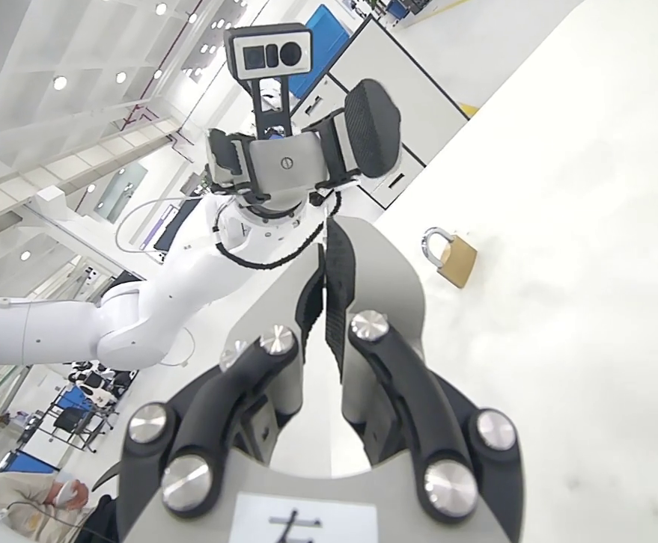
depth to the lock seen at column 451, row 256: 37.7 centimeters
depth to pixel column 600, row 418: 21.9 centimeters
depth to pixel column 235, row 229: 38.8 centimeters
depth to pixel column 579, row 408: 23.3 centimeters
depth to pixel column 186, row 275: 45.4 centimeters
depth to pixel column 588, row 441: 21.9 centimeters
